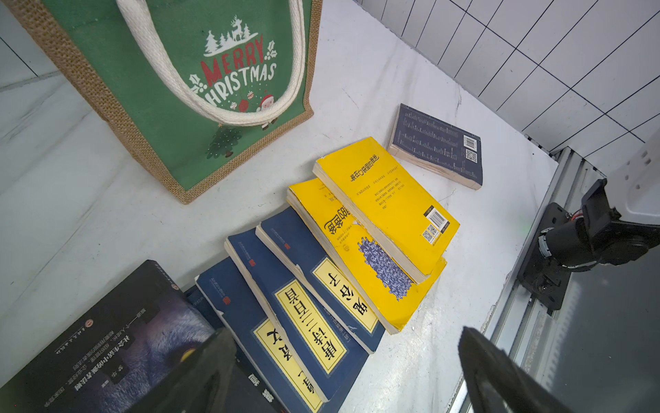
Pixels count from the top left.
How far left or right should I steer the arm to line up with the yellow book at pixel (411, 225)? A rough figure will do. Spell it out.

Right ten centimetres.

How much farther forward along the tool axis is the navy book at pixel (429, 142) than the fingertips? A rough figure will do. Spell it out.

Thirty-eight centimetres.

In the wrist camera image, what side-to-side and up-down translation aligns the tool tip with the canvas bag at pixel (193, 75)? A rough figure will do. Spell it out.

Left thirteen centimetres, then up nine centimetres.

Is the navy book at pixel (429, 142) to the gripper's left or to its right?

Right.

